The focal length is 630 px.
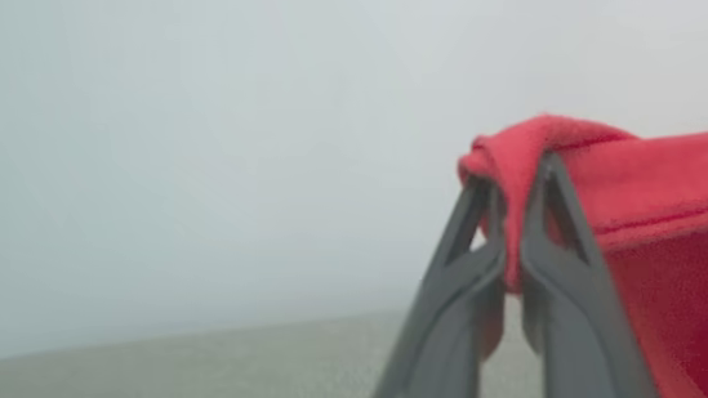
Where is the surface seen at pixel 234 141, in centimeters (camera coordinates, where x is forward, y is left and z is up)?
(58.7, 10.2, 5.2)

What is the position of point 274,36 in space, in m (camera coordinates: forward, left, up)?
(0.551, 0.066, 0.138)

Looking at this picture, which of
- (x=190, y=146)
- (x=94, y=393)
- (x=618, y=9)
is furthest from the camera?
(x=190, y=146)

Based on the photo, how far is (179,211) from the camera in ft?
2.010

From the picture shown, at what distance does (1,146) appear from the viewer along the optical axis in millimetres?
596

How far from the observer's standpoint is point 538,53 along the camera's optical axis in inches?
21.45

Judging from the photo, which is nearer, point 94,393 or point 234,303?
point 94,393

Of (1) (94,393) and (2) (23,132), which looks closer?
(1) (94,393)

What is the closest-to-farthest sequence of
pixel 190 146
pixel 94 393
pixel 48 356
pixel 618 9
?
1. pixel 94 393
2. pixel 48 356
3. pixel 618 9
4. pixel 190 146

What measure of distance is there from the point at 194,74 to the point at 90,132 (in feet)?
0.332

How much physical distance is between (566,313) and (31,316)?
2.181 feet

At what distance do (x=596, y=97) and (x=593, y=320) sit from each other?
538 mm

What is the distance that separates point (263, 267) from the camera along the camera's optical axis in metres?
0.631

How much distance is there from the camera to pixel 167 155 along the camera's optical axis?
0.593 meters

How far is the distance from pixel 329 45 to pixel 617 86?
0.878 feet

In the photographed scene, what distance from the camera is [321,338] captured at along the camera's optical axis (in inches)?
16.73

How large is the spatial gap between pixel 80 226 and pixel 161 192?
77 mm

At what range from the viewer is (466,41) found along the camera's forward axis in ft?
1.786

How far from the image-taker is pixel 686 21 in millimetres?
527

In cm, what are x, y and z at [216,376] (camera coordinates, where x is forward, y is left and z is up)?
(39.8, 7.7, -10.3)

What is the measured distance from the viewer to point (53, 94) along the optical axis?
57.7 centimetres

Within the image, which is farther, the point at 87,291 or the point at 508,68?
the point at 87,291

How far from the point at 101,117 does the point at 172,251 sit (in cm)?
13.4
